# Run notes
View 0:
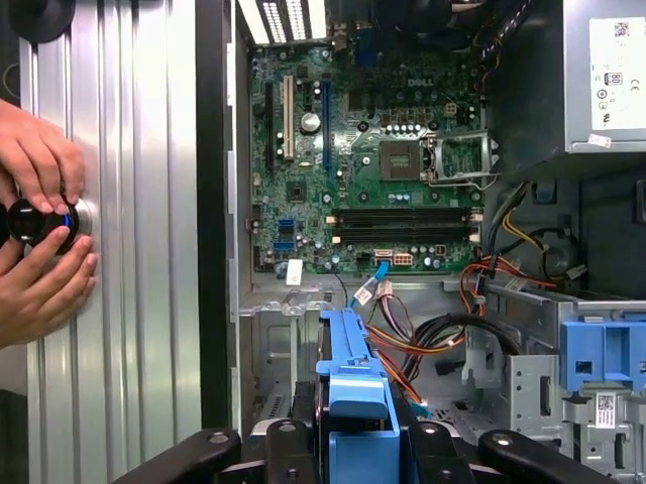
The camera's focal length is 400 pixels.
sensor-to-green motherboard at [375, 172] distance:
16.7 inches
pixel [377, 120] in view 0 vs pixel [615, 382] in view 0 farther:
pixel [377, 120] in view 0
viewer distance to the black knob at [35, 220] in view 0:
16.0 inches
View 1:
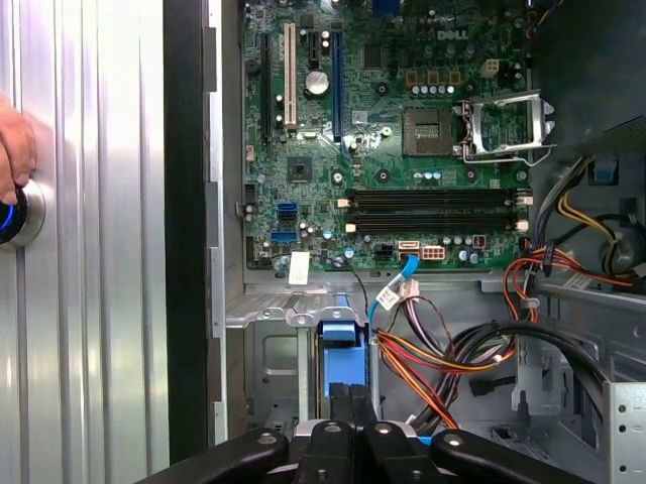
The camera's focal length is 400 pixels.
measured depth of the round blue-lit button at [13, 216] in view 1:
13.5 inches
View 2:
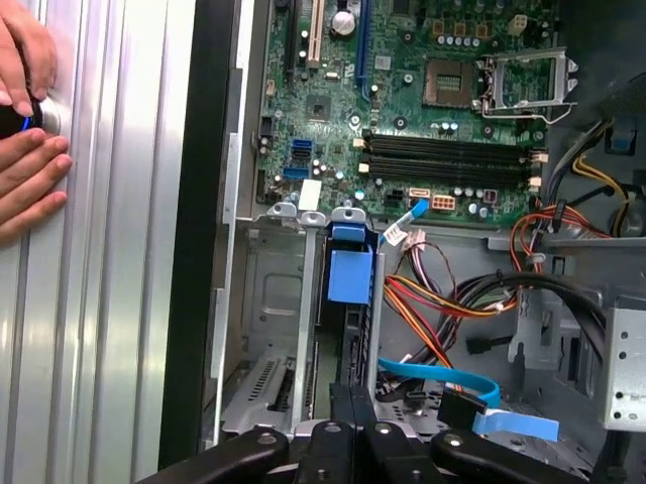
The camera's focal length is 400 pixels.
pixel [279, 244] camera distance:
14.1 inches
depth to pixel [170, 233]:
14.4 inches
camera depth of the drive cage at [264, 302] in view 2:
14.2 inches
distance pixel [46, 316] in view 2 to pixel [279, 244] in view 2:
8.9 inches
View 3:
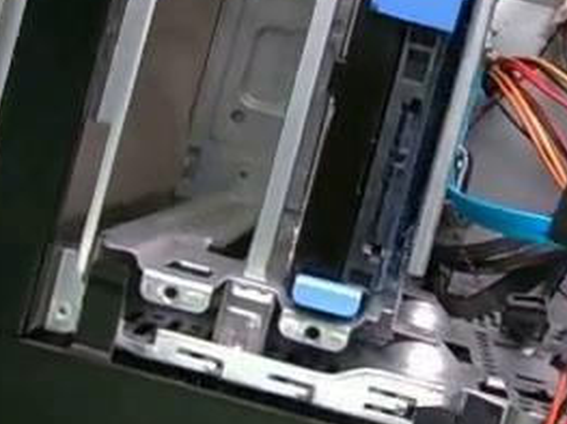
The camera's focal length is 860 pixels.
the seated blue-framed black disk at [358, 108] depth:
8.2 inches
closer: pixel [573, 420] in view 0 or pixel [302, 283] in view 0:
pixel [573, 420] in view 0
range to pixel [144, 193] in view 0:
17.9 inches
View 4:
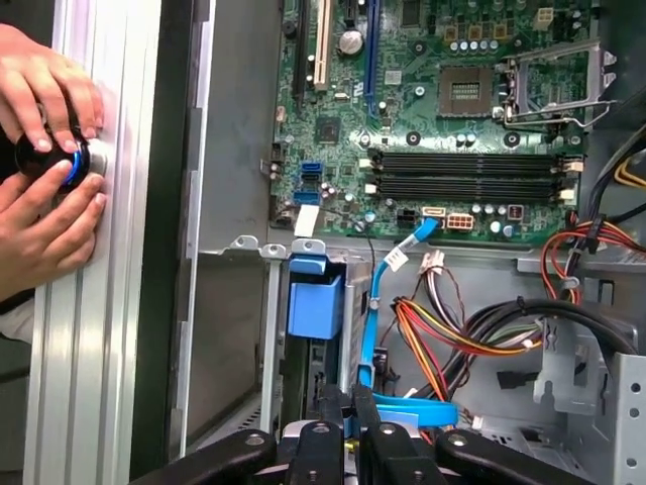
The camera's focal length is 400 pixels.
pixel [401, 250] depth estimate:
10.9 inches
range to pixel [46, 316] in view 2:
14.4 inches
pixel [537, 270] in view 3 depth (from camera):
11.3 inches
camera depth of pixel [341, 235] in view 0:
16.5 inches
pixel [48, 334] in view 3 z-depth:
8.3 inches
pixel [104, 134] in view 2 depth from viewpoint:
14.4 inches
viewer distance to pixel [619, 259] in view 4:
10.1 inches
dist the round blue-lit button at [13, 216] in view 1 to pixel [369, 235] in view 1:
12.2 inches
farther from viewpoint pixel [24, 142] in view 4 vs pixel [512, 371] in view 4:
pixel [24, 142] in view 4
